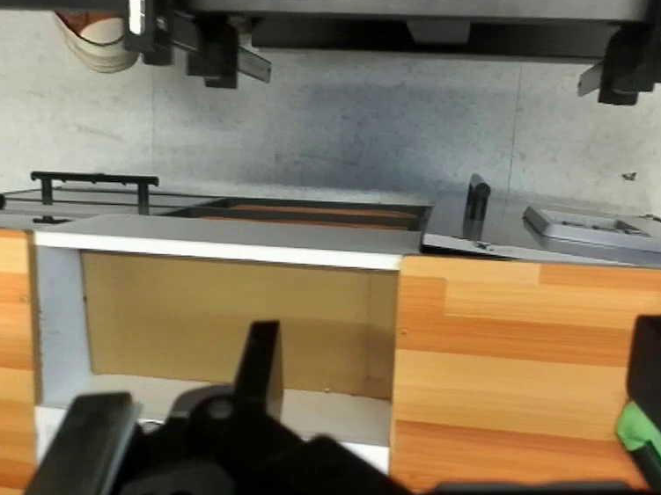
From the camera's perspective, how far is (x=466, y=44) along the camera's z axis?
1.038 m

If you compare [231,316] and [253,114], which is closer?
[231,316]

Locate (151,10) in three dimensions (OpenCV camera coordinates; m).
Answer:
(-0.093, -0.123, 0.346)

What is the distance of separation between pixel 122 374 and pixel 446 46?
70.6cm

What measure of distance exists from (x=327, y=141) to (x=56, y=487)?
1069mm

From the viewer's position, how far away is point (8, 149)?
127.5cm

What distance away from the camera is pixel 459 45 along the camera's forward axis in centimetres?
104.2

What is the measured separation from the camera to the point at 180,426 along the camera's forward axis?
0.381 feet

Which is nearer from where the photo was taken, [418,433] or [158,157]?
[418,433]

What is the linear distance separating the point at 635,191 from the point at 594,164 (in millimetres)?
78

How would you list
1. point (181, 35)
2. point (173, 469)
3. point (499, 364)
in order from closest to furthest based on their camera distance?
point (173, 469) → point (181, 35) → point (499, 364)

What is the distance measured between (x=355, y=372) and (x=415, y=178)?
0.549 metres

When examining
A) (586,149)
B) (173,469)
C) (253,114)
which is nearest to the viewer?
(173,469)

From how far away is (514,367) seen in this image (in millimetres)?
509

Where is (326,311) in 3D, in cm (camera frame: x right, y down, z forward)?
(-0.4, 6.3, 63.3)

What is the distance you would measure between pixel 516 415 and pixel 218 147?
32.32 inches

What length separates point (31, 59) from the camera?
1235 millimetres

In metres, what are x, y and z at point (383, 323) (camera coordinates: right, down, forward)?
(0.051, 0.075, 0.623)

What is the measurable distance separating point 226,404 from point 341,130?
3.419 ft

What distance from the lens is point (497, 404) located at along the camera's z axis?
515mm

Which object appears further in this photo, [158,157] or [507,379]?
[158,157]

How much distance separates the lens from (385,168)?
1.125m

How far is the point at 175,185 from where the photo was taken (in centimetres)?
121.3
